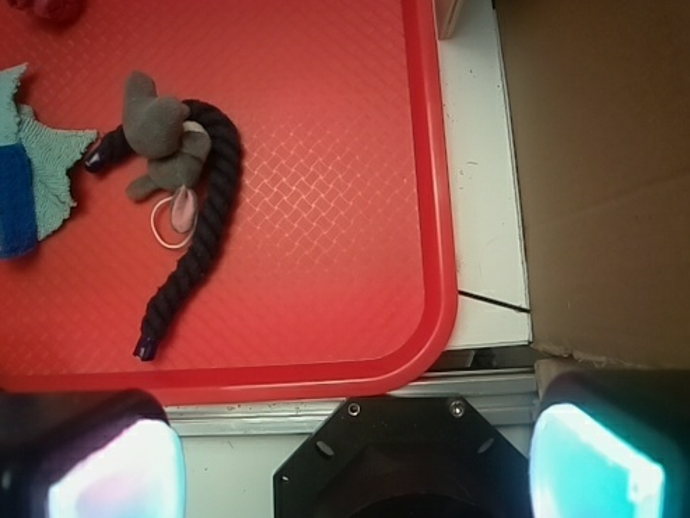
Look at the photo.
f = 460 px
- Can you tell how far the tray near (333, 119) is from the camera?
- 32.5 cm
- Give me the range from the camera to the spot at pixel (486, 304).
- 31.5 cm
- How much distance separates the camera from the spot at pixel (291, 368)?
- 30.9 cm
